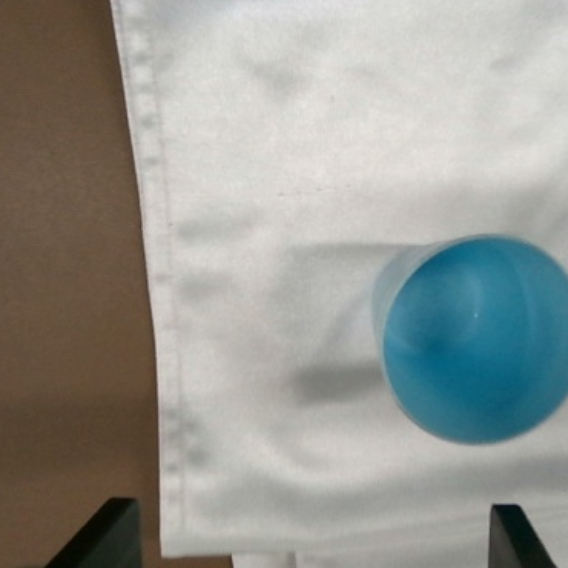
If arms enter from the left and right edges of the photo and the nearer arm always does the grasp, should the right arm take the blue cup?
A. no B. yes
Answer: B
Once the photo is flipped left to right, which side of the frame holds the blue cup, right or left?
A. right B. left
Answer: B
